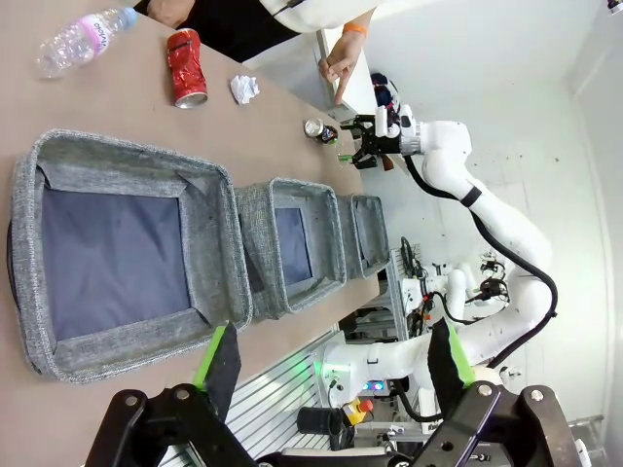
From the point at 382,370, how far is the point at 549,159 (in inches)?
124.04

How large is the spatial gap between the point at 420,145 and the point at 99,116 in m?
0.712

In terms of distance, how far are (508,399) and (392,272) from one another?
1.974 m

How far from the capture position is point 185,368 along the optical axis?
43.2cm

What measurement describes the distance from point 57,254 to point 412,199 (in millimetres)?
3700

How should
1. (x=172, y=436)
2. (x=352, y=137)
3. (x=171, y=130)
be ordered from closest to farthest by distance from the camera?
(x=172, y=436) < (x=171, y=130) < (x=352, y=137)

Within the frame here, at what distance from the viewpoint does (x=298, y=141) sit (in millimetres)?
849

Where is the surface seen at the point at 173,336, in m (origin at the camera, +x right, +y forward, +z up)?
(-0.184, 0.418, -0.125)

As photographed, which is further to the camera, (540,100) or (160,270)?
(540,100)

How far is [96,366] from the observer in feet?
0.988

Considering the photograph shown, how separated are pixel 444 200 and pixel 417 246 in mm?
578

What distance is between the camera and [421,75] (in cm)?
281.6

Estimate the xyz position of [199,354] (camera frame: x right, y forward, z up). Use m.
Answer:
(-0.165, 0.458, -0.162)

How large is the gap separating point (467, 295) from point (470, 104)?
88.29 inches

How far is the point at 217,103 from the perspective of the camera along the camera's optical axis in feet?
1.923

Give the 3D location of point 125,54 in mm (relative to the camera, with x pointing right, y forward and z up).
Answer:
(-274, 404, 264)

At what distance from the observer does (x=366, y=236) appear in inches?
44.22

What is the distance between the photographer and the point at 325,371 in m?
1.021

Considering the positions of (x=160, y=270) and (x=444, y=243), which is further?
(x=444, y=243)

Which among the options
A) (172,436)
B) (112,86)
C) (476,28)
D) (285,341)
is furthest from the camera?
(476,28)

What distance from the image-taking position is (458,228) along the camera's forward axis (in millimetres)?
3504

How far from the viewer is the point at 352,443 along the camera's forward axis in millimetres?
1109

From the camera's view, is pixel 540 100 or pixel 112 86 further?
pixel 540 100
